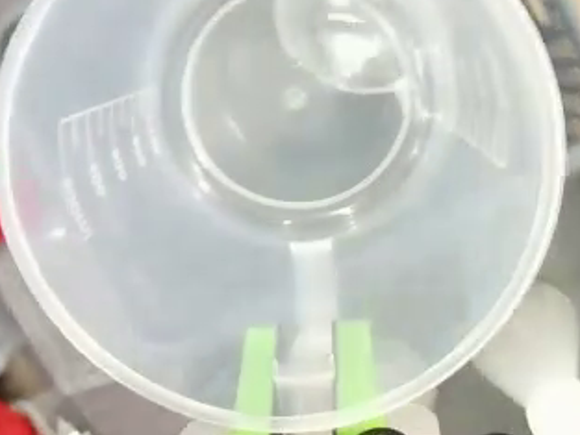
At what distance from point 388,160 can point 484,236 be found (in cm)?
6.7

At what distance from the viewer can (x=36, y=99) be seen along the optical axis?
113 millimetres

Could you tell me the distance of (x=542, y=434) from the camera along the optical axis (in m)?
0.346

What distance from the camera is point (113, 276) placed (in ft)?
0.445

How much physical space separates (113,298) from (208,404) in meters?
0.030

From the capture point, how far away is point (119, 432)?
151.1 cm

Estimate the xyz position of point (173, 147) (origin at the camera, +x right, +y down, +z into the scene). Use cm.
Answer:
(-3.2, -1.9, 18.3)

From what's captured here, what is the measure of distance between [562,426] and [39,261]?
0.323 metres

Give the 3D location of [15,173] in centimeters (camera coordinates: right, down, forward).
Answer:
(-4.7, -0.7, 11.0)

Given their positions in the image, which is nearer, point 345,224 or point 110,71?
point 110,71

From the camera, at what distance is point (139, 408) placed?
1.495m

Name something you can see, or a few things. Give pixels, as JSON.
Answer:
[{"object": "beaker", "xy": [284, 102]}]

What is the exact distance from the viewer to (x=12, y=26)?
14.54 inches

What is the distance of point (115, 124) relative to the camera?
0.493 feet

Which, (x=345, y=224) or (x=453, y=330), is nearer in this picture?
(x=453, y=330)

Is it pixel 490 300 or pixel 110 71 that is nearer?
pixel 490 300

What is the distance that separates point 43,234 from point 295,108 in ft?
0.309

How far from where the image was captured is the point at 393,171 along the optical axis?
0.631ft
